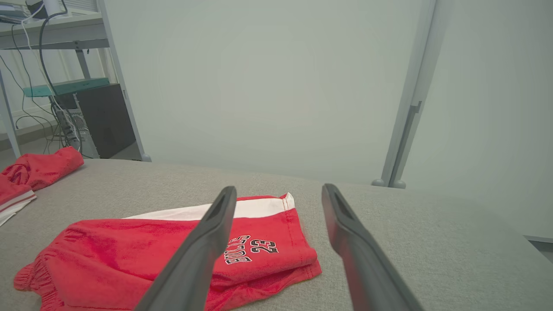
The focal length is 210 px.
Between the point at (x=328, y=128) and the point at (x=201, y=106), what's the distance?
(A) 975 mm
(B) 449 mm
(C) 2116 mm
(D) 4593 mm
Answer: B
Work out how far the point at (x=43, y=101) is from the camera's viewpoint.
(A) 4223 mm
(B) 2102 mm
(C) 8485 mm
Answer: B
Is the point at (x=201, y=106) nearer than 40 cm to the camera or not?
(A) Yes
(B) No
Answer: B
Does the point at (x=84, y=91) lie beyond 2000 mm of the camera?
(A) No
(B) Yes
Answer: A
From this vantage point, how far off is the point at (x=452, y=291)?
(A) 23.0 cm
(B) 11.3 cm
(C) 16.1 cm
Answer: A
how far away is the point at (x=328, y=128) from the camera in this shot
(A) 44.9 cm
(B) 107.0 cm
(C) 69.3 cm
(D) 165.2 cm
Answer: C
